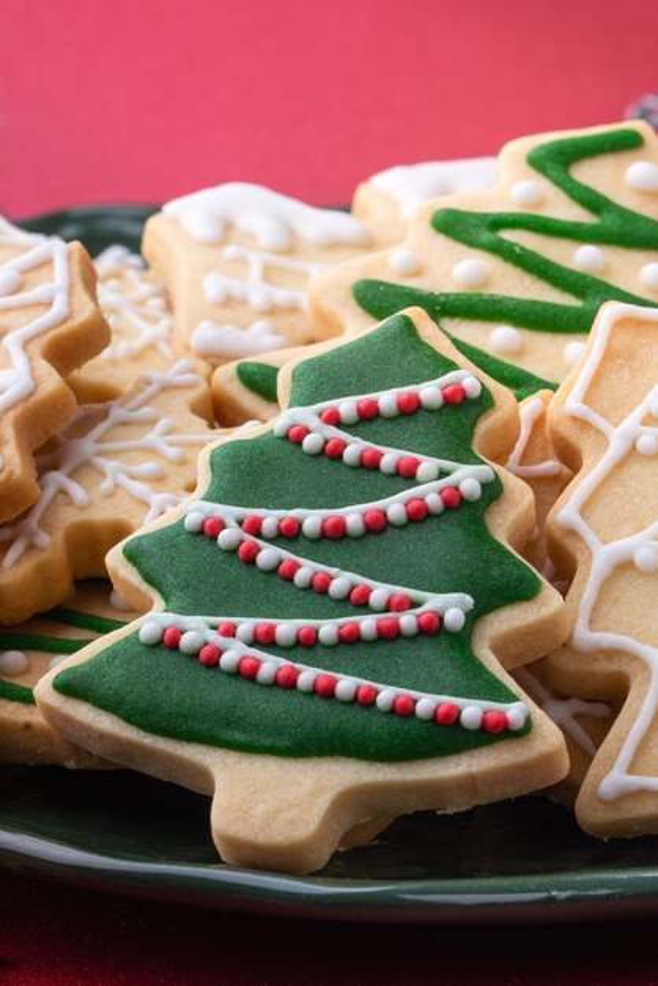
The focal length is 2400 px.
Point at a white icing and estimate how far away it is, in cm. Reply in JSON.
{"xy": [263, 218], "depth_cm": 46.3}
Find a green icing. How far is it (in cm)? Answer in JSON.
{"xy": [263, 594], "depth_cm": 35.6}
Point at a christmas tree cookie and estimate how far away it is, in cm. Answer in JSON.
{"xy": [334, 613], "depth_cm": 35.3}
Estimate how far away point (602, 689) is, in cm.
36.5
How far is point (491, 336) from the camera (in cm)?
41.7
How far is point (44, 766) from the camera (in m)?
0.378
